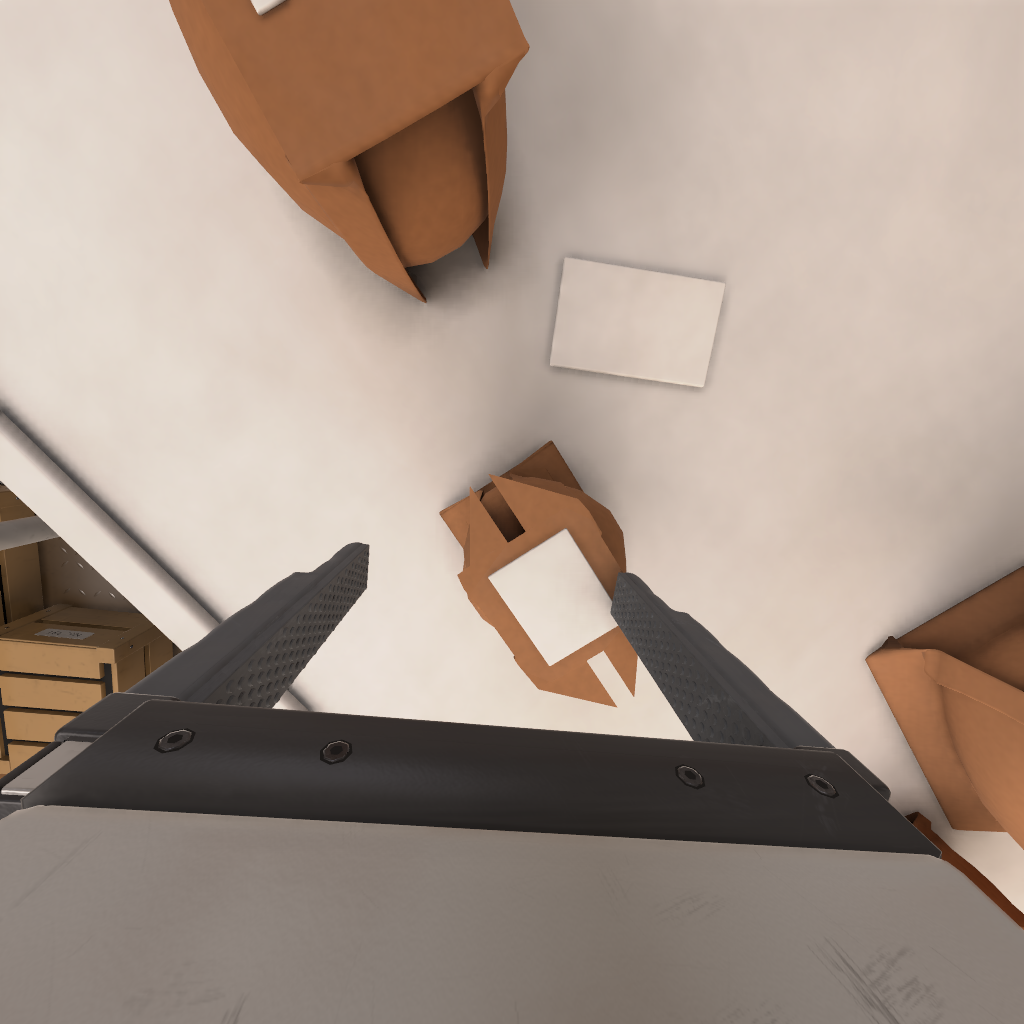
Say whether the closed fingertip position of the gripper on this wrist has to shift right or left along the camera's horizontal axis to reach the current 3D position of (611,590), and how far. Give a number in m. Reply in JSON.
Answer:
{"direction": "right", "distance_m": 0.065}

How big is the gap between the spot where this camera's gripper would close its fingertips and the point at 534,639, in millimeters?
45

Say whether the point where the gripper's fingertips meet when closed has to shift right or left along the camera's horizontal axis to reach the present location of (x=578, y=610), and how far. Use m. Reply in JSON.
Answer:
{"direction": "right", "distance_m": 0.046}

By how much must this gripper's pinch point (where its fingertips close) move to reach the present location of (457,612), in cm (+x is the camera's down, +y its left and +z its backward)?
(5.6, 4.0, -15.1)

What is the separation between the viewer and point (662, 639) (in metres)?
0.152

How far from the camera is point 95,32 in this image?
0.867ft

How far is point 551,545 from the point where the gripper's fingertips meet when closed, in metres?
0.036

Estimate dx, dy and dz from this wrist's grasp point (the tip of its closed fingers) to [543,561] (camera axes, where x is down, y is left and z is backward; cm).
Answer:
(-0.9, -2.6, -0.7)

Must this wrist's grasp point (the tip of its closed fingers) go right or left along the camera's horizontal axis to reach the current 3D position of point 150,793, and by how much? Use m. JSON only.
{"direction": "left", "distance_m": 0.038}

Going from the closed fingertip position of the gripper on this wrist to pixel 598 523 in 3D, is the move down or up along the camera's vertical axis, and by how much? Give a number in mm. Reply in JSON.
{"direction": "up", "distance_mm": 28}

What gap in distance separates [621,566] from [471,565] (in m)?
0.100

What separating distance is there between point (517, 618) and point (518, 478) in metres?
0.101

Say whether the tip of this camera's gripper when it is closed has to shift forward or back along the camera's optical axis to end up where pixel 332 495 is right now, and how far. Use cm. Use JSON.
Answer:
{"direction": "forward", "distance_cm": 12.6}

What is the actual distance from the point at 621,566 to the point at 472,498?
11.0cm

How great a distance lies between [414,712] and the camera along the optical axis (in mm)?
374

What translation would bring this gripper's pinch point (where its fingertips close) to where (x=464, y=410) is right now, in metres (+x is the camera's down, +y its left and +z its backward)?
(-0.119, 0.030, -0.117)

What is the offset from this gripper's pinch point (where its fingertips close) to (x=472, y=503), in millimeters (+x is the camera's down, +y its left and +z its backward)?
(-40, 11, -1)

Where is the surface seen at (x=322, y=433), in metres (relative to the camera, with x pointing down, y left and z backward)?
(-0.064, 0.155, -0.321)

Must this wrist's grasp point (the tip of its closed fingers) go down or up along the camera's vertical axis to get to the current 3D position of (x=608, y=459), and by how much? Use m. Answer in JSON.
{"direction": "up", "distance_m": 0.080}

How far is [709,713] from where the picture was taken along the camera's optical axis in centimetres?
11.9
